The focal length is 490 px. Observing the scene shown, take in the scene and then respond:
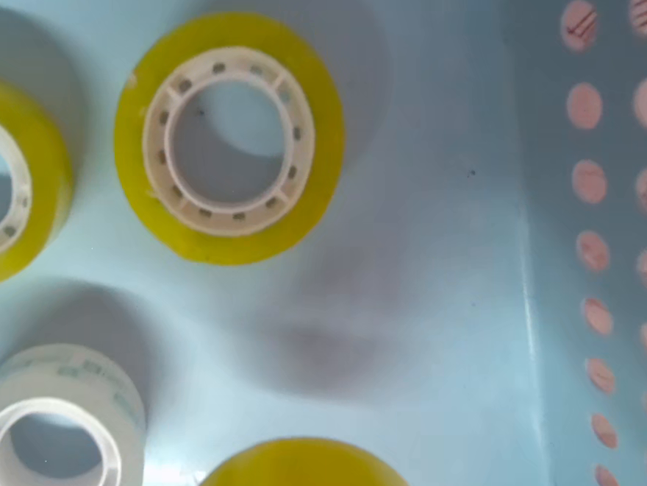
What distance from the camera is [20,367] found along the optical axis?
10.9 centimetres

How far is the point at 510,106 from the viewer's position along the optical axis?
0.449ft

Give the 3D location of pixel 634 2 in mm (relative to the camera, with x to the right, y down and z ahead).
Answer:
(54, -40, 107)

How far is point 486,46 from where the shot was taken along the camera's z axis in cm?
13.2

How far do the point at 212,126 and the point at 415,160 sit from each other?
5.1 cm

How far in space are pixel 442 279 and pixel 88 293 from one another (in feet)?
0.31

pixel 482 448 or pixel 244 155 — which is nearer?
pixel 244 155

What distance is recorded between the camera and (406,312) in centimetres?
14.2

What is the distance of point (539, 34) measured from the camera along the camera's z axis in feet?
0.42

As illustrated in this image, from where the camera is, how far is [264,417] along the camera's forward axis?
0.14m

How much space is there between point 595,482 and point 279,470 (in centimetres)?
10.7

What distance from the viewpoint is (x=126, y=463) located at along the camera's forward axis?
0.373ft

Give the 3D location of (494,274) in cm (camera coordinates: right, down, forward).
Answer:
(4.4, 0.9, 14.6)

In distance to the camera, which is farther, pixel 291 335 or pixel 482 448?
pixel 482 448

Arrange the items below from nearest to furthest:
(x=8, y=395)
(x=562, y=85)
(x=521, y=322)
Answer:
(x=8, y=395) < (x=562, y=85) < (x=521, y=322)

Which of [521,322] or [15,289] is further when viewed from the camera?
[521,322]

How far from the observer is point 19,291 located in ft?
0.37

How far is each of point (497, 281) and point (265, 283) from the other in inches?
2.48

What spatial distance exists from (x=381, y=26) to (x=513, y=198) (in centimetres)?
5.4

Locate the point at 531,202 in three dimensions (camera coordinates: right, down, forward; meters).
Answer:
(0.051, -0.009, 0.143)

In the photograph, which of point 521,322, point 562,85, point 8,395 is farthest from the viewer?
point 521,322

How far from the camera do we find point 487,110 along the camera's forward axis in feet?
0.44

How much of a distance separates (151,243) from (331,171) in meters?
0.05
